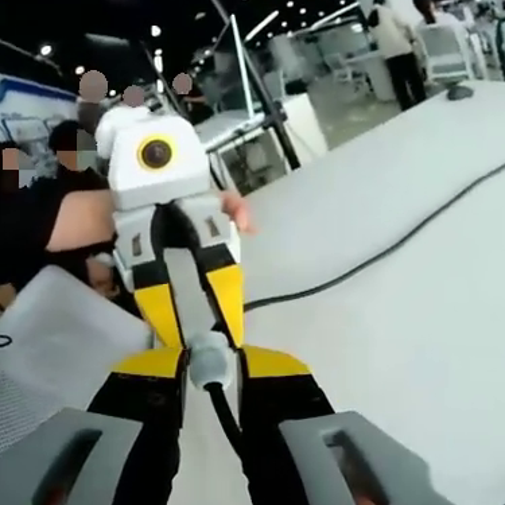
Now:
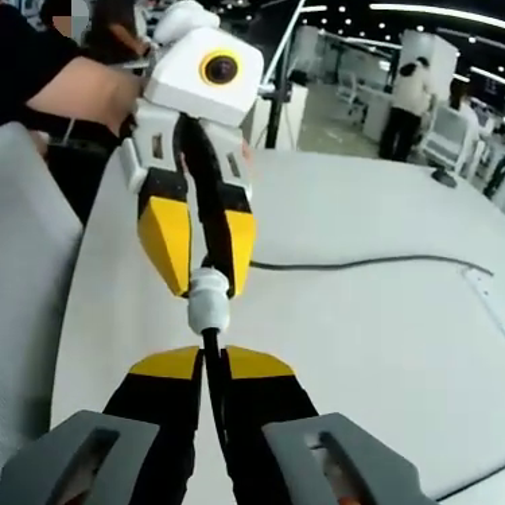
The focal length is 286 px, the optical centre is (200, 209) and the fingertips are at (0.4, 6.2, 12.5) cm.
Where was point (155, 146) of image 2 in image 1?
[135, 246]
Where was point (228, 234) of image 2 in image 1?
[214, 294]
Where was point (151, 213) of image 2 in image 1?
[139, 305]
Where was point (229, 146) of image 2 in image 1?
[205, 210]
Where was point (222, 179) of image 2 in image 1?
[201, 246]
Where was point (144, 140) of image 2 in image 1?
[125, 246]
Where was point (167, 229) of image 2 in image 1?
[155, 311]
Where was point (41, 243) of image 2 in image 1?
[111, 352]
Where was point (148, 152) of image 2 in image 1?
[130, 254]
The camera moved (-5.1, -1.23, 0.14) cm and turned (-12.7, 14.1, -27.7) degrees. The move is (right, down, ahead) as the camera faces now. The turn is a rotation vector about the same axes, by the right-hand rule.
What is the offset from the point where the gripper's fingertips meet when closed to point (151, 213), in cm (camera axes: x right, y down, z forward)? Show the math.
Same point in image 1: (139, 305)
Lens distortion: small
With the camera's turn undone = (139, 305) rotated by (12.7, -14.1, 27.7) degrees = (40, 188)
Parallax in x = 40 − 151 = -111 px
Pixels from centre = 40 − 200 = -160 px
Depth = (focal length × move right − pixels from centre × move ahead) ÷ parallax = (286 × (-5.1) − (-160) × 0.14) ÷ (-111) = (-1458.6 − (-22.4)) ÷ (-111) = -1436.2 ÷ (-111) = 12.9 cm
Right of the camera = (x − centre x) × depth ÷ focal length = (151 − 200) × 12.9 ÷ 286 = -2.2 cm
Down from the camera = (y − centre y) × depth ÷ focal length = (213 − 209) × 12.9 ÷ 286 = 0.2 cm
From the fingertips = (right, down, depth) − fingertips = (-2.2, 0.2, 12.9) − (0.4, 6.2, 12.5) = (-2.6, -6.0, 0.4) cm
Would closing now pinch that exact spot? no
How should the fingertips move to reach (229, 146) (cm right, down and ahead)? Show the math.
Same point in image 1: (205, 210)
Lens distortion: small
With the camera's turn undone = (205, 210) rotated by (12.7, -14.1, 27.7) degrees = (150, 132)
Parallax in x = 150 − 229 = -79 px
Pixels from centre = 150 − 200 = -50 px
Depth = (focal length × move right − pixels from centre × move ahead) ÷ parallax = (286 × (-5.1) − (-50) × 0.14) ÷ (-79) = (-1458.6 − (-7)) ÷ (-79) = -1451.6 ÷ (-79) = 18.4 cm
Right of the camera ≈ 1.9 cm
Down from the camera ≈ -4.2 cm
From the fingertips = (right, down, depth) − fingertips = (1.9, -4.2, 18.4) − (0.4, 6.2, 12.5) = (1.5, -10.4, 5.9) cm
Would closing now pinch that exact spot? no
